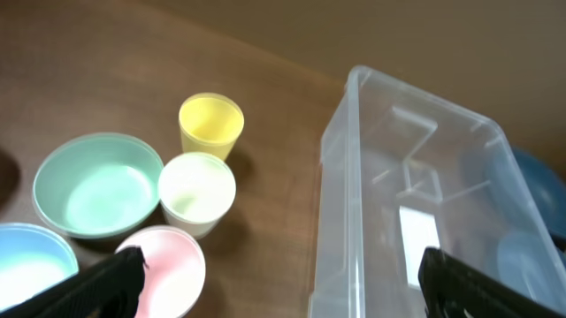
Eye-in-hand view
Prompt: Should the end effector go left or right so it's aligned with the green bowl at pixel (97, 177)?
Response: Left.

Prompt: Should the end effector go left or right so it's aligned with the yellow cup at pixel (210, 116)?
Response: Left.

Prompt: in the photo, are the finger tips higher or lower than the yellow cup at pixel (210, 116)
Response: Lower.

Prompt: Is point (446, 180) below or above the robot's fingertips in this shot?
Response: Above.

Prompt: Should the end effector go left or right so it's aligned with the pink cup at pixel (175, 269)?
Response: Left.

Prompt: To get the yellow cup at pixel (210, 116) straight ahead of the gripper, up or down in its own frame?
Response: Down.

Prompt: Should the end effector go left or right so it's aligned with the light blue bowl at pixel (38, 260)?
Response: Left.

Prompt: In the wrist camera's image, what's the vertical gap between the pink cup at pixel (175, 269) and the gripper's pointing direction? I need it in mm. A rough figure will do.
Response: 165 millimetres down.

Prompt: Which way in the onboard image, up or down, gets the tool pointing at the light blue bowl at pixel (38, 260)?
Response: Down.

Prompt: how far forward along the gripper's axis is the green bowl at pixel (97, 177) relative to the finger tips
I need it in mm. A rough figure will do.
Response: 226 millimetres.

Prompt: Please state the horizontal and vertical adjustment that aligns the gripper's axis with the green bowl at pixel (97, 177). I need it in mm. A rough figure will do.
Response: 223 millimetres left; 97 millimetres down.

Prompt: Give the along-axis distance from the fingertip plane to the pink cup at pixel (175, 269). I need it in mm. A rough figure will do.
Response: 149 millimetres.

